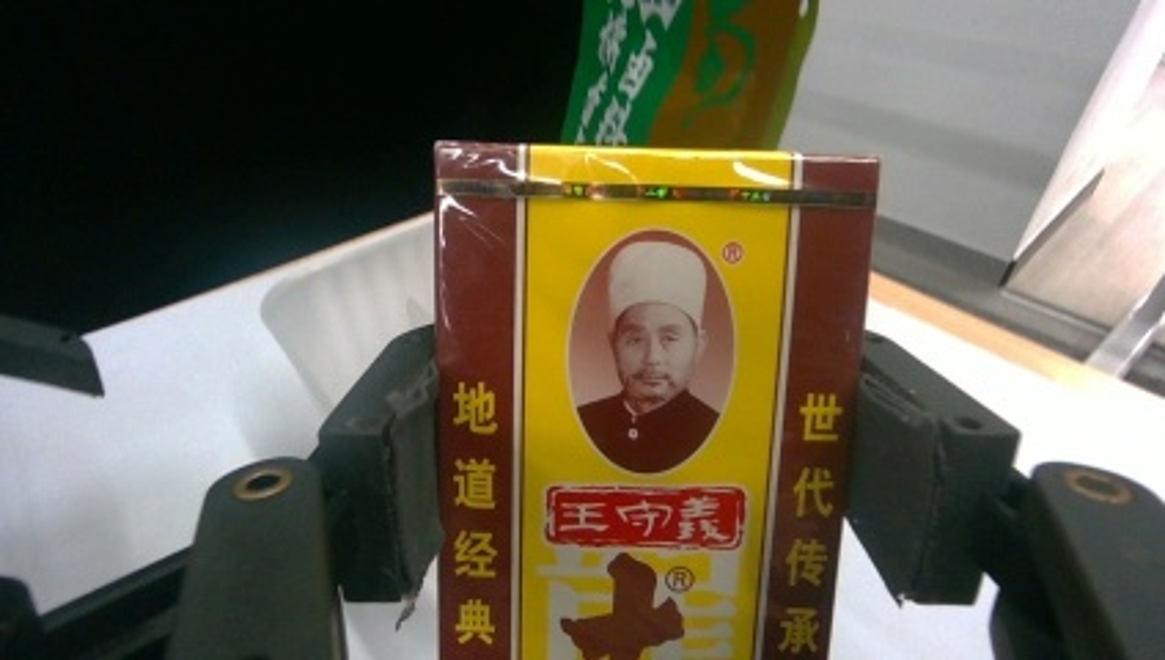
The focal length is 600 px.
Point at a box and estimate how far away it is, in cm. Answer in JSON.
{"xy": [652, 270], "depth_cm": 7.8}
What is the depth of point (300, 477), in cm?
6.6
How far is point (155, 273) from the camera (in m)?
0.938
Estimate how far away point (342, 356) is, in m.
0.293
